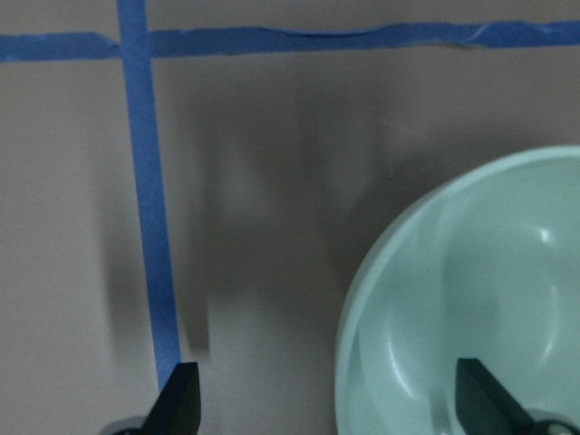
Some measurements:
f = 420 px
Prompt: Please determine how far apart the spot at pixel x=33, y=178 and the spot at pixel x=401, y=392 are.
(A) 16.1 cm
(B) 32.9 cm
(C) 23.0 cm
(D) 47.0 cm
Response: A

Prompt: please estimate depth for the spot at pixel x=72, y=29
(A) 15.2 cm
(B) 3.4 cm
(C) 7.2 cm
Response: A

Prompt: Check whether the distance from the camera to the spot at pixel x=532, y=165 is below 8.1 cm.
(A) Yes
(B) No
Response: B

